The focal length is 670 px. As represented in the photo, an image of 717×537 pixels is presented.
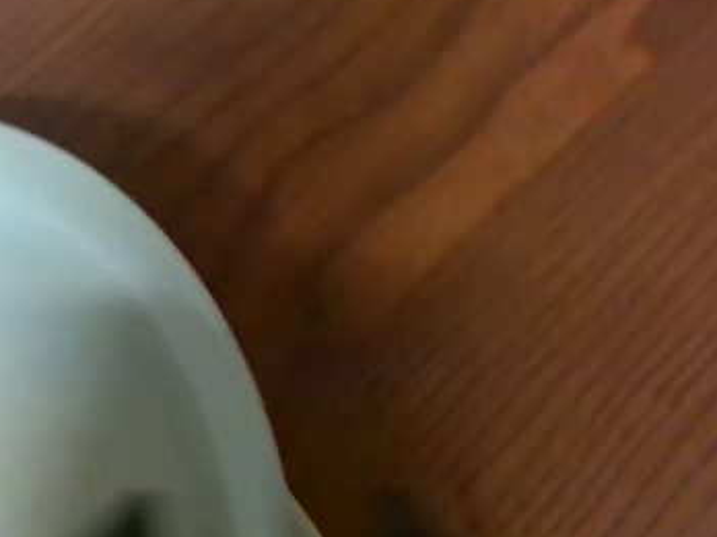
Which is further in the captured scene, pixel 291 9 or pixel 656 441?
pixel 291 9

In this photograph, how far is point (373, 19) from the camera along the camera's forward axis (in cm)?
17.9

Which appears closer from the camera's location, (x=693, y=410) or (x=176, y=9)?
(x=693, y=410)

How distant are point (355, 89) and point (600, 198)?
0.06 metres

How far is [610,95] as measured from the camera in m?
0.17

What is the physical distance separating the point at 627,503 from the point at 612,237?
0.180 ft

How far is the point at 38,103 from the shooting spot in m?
0.18

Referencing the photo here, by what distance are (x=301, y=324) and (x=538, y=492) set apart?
5.8 cm

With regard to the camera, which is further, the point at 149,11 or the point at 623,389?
the point at 149,11

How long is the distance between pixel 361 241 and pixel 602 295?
0.05m

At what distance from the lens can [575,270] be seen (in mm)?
150

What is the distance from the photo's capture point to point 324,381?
0.470 ft

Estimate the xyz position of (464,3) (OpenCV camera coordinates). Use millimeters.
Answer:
(26, -67, 178)

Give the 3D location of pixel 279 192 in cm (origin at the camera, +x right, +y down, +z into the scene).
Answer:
(-1.9, -1.8, 16.1)

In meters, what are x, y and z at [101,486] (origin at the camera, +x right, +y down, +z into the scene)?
(-0.046, 0.039, 0.113)

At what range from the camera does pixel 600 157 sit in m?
0.16

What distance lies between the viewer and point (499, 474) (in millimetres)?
135

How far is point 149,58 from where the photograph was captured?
0.588 feet

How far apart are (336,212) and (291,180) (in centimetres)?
1.4

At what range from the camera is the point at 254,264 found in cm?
15.4

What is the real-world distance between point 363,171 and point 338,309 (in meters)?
0.04
